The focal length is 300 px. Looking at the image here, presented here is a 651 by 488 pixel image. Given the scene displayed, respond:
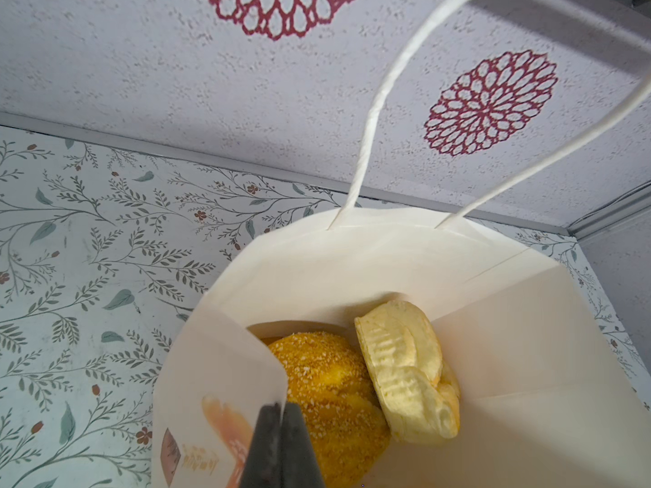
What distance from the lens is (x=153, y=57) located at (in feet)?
1.144

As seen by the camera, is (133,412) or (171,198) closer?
(133,412)

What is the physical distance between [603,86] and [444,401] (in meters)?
0.539

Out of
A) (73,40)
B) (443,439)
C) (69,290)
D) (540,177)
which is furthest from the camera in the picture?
(540,177)

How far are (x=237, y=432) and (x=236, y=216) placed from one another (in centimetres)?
34.4

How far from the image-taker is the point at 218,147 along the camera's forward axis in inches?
18.62

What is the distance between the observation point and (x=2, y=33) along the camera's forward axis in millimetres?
295

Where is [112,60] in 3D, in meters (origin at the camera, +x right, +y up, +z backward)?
(-0.264, 0.213, -0.341)

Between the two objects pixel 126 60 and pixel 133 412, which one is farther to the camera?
pixel 126 60

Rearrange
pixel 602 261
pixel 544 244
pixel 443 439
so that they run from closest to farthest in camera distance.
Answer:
pixel 443 439, pixel 544 244, pixel 602 261

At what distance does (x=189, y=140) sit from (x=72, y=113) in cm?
16.0

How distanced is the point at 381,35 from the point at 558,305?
33.9 cm

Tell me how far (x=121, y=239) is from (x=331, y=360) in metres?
0.300

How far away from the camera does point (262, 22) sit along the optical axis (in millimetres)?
344

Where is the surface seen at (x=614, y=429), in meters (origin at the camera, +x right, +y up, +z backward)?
(0.131, -0.080, -0.161)

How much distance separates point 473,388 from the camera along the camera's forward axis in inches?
8.24

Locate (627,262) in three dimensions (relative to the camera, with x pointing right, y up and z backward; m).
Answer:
(0.629, -0.038, -0.749)

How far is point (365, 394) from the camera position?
0.204 metres

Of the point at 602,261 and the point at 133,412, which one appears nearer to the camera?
the point at 133,412

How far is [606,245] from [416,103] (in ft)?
2.010

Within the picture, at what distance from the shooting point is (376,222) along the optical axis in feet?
0.486

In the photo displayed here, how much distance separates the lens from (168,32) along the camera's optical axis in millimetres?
331

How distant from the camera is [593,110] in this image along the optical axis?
0.537 m
